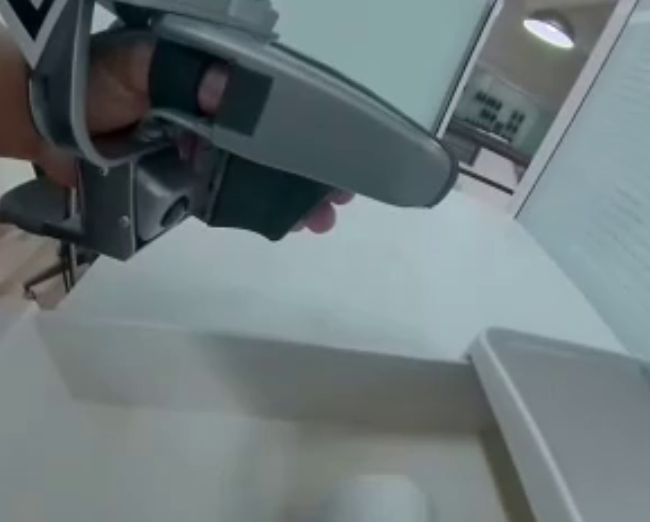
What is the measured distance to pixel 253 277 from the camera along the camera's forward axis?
0.30 metres

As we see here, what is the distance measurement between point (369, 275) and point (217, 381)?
0.694 ft

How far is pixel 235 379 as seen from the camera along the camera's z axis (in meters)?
0.16

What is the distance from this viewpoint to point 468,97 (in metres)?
2.67

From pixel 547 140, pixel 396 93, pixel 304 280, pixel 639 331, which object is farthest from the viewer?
pixel 396 93

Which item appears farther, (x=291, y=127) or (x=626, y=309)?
(x=626, y=309)

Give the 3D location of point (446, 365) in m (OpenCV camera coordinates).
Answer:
(0.063, 0.052, 0.162)

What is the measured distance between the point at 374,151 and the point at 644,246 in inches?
20.66

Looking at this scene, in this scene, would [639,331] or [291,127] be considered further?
[639,331]

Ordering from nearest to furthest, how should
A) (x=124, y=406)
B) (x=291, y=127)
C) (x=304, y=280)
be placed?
(x=291, y=127), (x=124, y=406), (x=304, y=280)

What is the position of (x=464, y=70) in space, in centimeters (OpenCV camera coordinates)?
(53.3, -81.4, 134.4)

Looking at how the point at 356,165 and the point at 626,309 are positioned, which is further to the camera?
the point at 626,309

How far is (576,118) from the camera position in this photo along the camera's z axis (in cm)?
58.6

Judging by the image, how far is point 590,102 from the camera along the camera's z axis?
1.825ft

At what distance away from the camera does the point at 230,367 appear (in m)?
0.16

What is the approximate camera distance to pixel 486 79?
256.3 centimetres

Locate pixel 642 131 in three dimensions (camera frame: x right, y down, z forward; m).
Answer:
(0.488, -0.255, 0.432)

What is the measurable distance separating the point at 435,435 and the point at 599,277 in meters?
0.49

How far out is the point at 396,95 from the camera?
1451mm

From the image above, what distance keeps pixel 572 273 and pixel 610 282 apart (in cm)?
8.1

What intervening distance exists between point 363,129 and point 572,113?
719 mm

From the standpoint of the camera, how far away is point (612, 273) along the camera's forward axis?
0.44m

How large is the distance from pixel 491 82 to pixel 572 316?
2.83m
